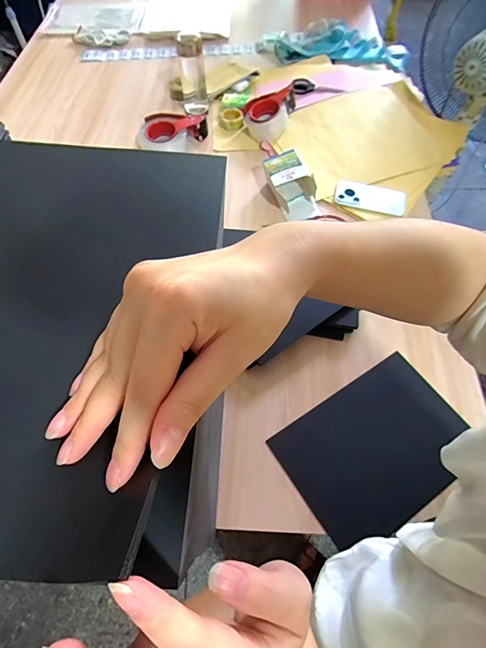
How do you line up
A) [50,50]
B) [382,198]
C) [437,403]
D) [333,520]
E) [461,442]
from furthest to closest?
[50,50]
[382,198]
[437,403]
[333,520]
[461,442]

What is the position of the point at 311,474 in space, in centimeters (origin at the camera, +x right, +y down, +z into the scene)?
(11.0, 24.0, 59.8)

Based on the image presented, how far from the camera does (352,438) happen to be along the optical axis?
0.63m

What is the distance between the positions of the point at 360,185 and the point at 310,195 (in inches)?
4.64

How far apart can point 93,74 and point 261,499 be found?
1.37 metres

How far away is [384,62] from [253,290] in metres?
1.51

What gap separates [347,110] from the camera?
101.6 cm

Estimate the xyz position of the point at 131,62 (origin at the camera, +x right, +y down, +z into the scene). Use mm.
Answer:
(-379, -892, 1277)

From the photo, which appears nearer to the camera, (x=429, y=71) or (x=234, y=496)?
(x=234, y=496)

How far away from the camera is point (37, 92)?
115.9cm

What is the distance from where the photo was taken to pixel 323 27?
4.218ft

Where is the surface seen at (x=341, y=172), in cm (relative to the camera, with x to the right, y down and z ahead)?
(24.5, -37.8, 93.5)

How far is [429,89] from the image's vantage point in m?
1.08

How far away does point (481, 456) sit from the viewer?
1.147 feet

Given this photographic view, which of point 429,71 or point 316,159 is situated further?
point 429,71

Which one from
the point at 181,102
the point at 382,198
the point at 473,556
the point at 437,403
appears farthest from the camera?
the point at 181,102

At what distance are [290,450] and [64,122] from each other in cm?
113.3

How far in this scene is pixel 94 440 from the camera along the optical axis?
0.593 feet

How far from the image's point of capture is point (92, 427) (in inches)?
7.04

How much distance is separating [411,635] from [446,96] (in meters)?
1.20

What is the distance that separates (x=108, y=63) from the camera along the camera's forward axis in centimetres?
125.8

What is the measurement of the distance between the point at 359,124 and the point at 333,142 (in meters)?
0.10
